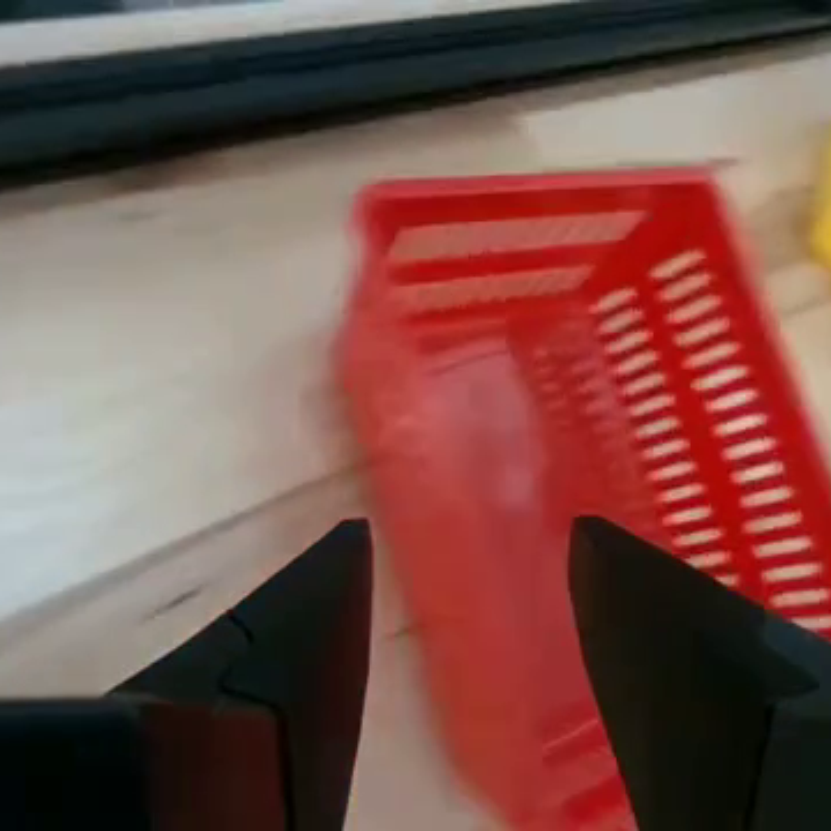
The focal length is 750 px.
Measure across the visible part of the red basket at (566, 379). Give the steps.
Actual span: about 11.6 cm
Edge pixels: (391, 545), (797, 399)
Span in the image = sqrt((797 - 391)^2 + (545 - 399)^2) = 431 px
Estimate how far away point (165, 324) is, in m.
0.191
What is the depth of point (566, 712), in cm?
20.6
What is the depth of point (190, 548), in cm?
17.8
